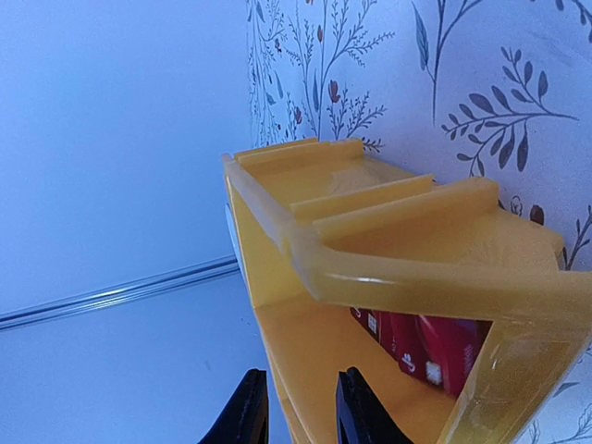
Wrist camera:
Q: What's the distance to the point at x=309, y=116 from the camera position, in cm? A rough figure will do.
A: 24
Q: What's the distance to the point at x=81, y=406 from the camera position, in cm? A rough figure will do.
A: 44
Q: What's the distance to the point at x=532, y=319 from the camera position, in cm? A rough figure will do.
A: 5
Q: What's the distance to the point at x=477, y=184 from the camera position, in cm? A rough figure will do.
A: 9
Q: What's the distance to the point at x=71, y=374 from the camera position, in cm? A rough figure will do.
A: 48
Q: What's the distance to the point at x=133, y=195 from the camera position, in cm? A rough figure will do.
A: 46
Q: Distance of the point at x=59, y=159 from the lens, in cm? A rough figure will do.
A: 36
